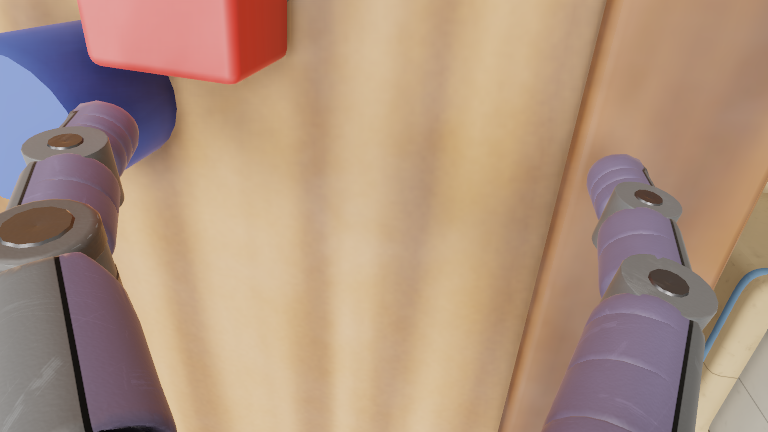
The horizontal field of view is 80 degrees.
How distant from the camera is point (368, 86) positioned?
0.184 m

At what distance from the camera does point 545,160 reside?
0.619ft

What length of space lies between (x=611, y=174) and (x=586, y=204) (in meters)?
0.054

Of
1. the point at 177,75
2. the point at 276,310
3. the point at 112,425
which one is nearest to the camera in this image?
the point at 112,425

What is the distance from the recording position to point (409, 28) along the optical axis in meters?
0.172

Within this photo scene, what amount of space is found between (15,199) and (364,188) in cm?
13.4

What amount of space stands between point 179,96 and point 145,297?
12.7 cm

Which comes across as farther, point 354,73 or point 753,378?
point 753,378

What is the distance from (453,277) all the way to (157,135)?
0.485 ft

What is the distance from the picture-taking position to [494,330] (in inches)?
9.31

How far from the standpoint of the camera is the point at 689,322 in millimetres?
81

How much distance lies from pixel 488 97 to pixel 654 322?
12.0 cm

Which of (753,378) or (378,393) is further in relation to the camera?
(753,378)

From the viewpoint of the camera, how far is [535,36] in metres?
0.167

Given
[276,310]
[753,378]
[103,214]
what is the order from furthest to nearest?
1. [753,378]
2. [276,310]
3. [103,214]

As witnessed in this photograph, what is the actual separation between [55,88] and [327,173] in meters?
0.102

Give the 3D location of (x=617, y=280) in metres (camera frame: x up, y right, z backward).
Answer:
(-0.013, 0.046, -0.090)

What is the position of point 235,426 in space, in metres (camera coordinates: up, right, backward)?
(-0.142, -0.100, -0.310)

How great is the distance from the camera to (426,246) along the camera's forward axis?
217mm

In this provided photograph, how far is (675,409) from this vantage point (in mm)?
66

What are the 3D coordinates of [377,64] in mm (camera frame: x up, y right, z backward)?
(59, -3, -180)

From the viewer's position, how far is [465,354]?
0.812 ft

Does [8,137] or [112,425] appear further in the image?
[8,137]
